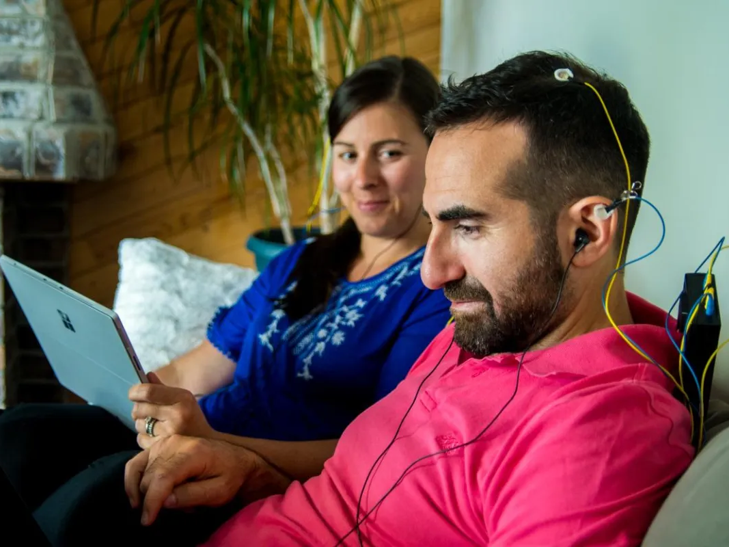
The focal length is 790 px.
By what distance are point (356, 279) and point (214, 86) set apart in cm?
128

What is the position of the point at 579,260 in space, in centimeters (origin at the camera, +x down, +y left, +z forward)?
(-1, -23, 86)

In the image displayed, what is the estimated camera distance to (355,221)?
153 centimetres

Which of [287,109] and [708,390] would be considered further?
[287,109]

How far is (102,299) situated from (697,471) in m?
2.40

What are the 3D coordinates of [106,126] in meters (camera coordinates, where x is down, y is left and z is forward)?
(-0.46, 0.80, 2.43)

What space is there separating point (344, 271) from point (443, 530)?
746mm

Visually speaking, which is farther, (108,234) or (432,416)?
(108,234)

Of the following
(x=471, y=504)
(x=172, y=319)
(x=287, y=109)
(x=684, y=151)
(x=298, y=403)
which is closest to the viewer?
(x=471, y=504)

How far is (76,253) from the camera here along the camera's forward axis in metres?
2.69

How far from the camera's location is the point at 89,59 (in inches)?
99.2

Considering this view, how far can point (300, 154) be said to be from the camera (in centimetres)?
266

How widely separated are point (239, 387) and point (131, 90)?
56.9 inches

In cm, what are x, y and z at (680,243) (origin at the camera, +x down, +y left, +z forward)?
(-4, -44, 109)

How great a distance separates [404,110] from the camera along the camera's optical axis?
1.46 metres

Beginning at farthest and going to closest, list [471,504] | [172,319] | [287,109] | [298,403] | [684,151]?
[287,109] > [172,319] > [298,403] > [684,151] > [471,504]

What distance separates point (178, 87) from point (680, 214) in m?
1.90

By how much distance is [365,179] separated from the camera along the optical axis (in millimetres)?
1454

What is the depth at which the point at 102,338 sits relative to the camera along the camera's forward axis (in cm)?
108

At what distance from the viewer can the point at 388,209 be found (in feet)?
4.76

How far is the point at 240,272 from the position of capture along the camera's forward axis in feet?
6.50

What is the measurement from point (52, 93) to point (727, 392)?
1976 millimetres

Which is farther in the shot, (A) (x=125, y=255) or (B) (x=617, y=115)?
(A) (x=125, y=255)
